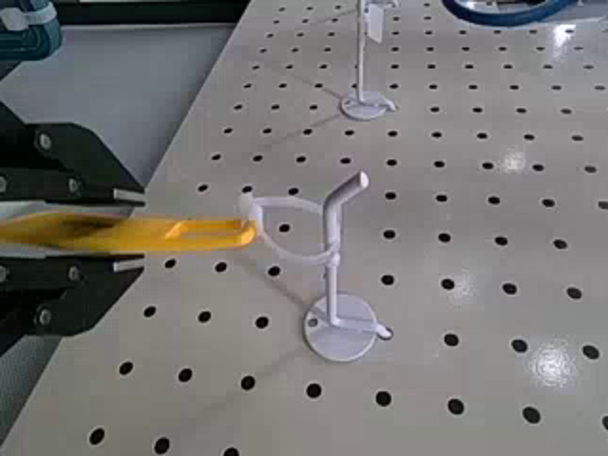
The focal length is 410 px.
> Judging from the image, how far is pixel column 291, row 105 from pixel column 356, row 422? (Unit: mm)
225
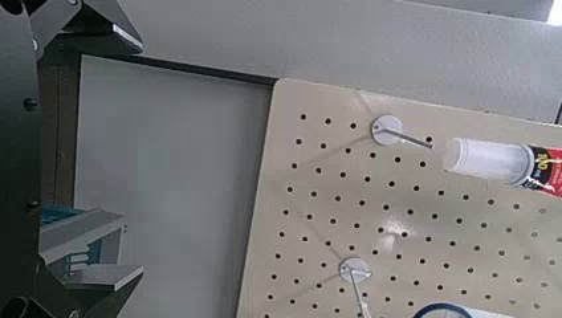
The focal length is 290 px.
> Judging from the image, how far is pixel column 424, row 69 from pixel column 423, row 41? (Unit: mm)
32
